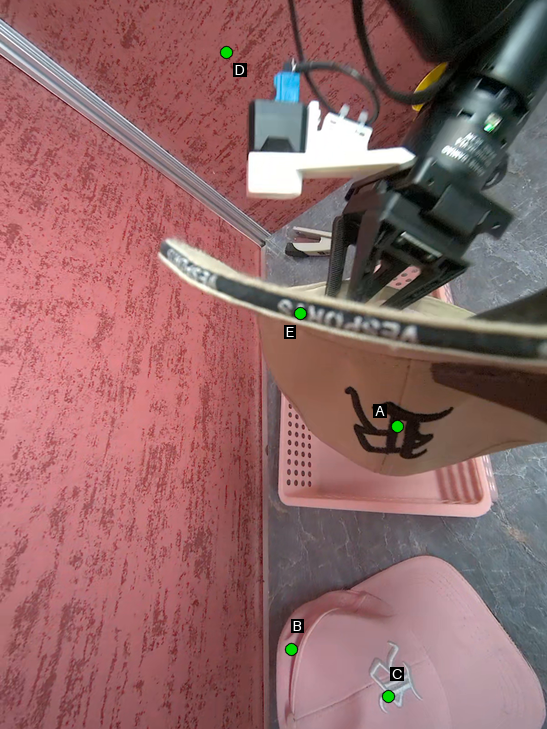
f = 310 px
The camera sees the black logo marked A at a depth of 5.3 inches.
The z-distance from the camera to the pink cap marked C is 11.7 inches.
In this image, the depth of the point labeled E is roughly 2.7 inches.
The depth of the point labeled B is 14.6 inches.
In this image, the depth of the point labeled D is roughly 21.2 inches.
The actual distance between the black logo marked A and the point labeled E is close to 3.5 inches.
